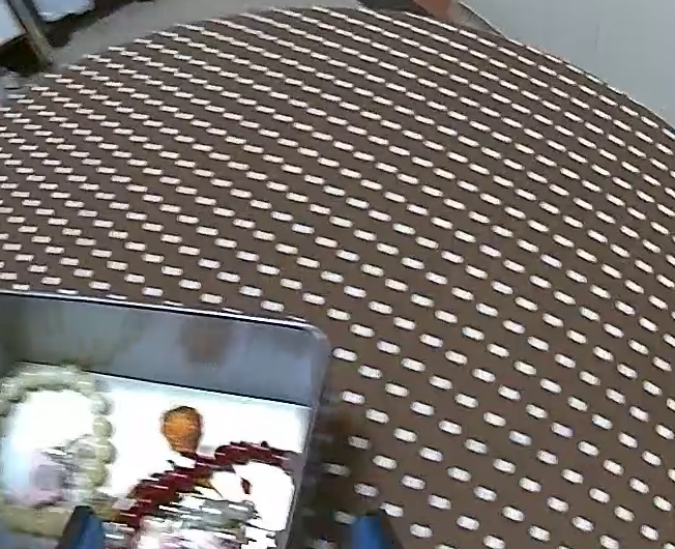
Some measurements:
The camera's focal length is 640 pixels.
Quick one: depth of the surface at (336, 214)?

Around 10.5 inches.

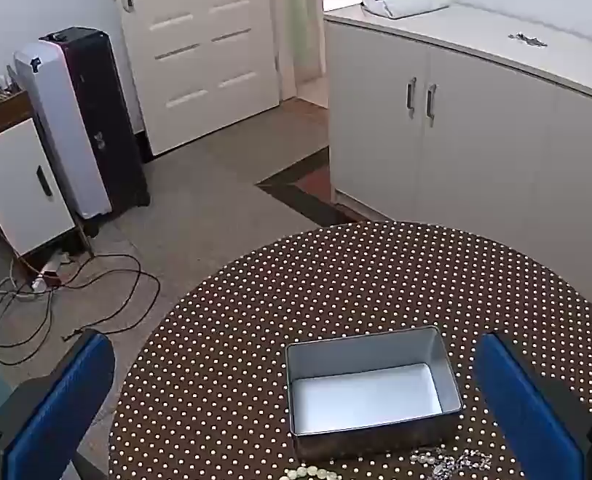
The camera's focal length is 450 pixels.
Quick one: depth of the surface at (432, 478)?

Around 13.4 inches.

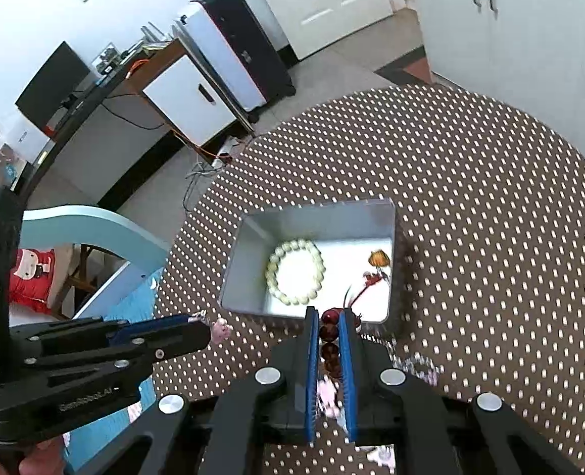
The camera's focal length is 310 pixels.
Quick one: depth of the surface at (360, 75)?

Around 60.5 inches.

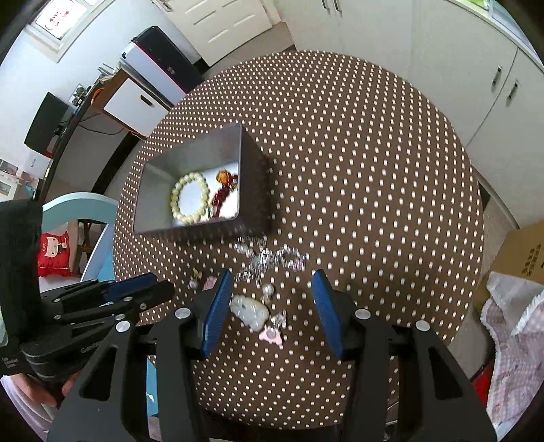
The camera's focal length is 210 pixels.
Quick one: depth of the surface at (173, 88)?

Around 48.7 inches.

